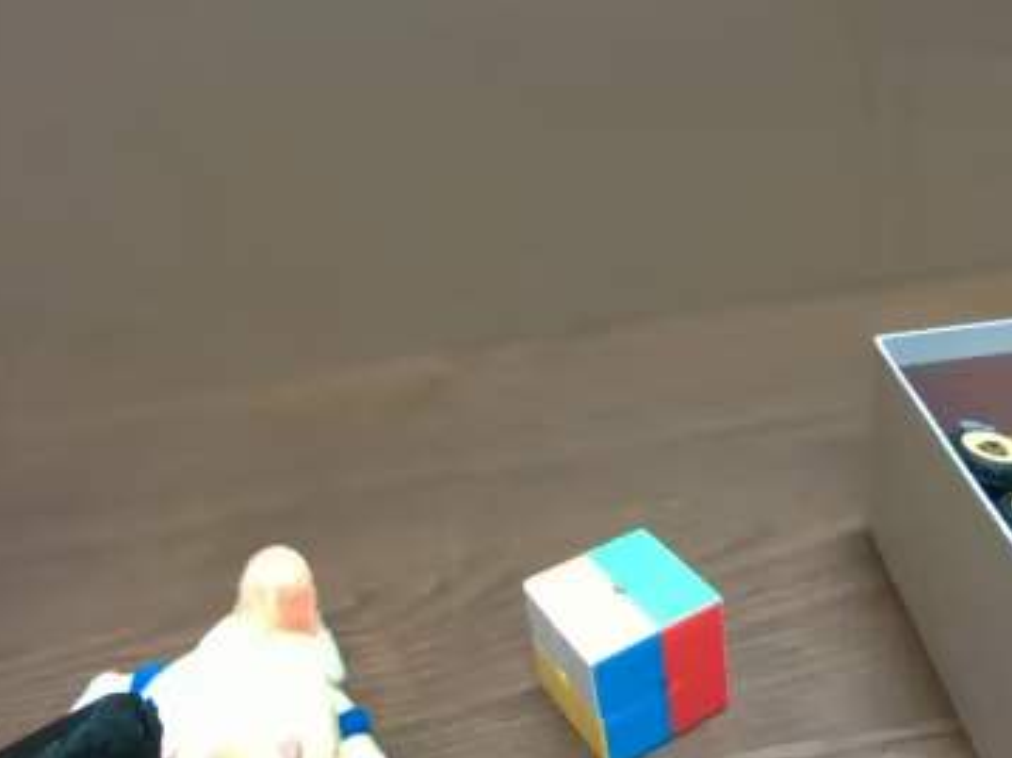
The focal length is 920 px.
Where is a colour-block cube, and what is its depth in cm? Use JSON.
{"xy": [626, 612], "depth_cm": 29.1}
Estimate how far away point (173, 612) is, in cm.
39.4
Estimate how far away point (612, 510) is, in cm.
42.7
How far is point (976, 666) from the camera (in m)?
0.277
